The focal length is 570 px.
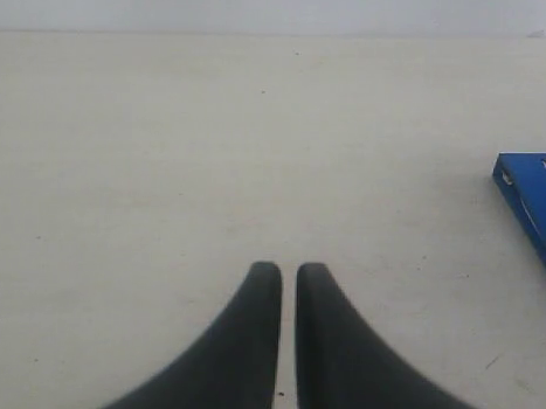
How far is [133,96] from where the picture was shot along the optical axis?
545mm

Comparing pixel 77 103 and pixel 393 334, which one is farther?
pixel 77 103

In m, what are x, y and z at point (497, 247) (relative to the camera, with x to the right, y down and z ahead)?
(0.154, 0.029, 0.392)

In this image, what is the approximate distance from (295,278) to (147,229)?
30.6 cm

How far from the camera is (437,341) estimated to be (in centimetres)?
32.9

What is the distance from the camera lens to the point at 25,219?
40.4cm

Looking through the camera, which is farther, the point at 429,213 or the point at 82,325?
the point at 429,213

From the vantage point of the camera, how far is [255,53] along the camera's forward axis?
0.633m

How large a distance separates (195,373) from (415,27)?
2.192 feet

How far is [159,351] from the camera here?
32.1cm

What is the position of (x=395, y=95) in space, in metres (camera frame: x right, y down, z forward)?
(0.122, -0.109, 0.563)

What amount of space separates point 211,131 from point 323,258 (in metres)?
0.179

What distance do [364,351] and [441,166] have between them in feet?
1.338

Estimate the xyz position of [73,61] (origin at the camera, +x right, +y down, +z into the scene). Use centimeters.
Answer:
(-20.6, -14.8, 60.0)

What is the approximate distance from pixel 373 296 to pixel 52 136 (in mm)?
300

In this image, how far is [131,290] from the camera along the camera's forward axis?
13.96 inches

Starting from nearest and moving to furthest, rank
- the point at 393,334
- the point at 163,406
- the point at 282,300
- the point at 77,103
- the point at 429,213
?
the point at 163,406, the point at 282,300, the point at 393,334, the point at 429,213, the point at 77,103

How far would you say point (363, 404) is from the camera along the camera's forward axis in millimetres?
65

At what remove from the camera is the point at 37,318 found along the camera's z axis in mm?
338

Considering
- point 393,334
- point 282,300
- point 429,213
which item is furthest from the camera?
point 429,213

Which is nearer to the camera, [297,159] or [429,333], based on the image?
[429,333]

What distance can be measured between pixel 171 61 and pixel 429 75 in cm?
27.6

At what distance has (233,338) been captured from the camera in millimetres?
84
